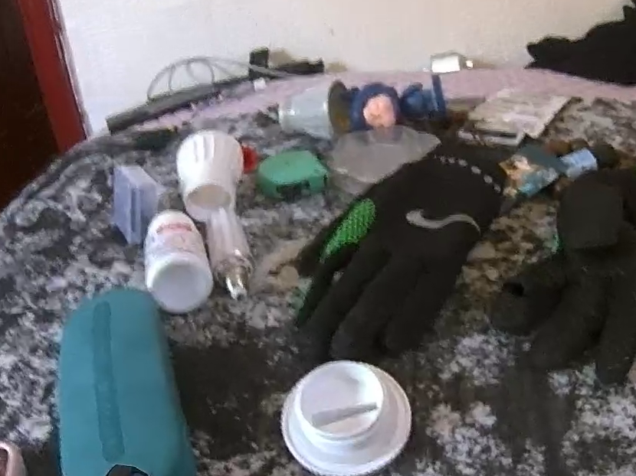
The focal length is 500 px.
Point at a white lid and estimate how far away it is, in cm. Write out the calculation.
Position in the image: (345, 422)
Edges: (282, 420), (411, 420)
Size in the image = 411 − 282 = 129 px
Real size ≈ 6.6 cm
Distance from the camera = focal length × real size / size in the image = 500 × 6.6 / 129 = 25.6 cm
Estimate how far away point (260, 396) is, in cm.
27.3
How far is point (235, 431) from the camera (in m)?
0.256
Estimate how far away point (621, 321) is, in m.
0.267
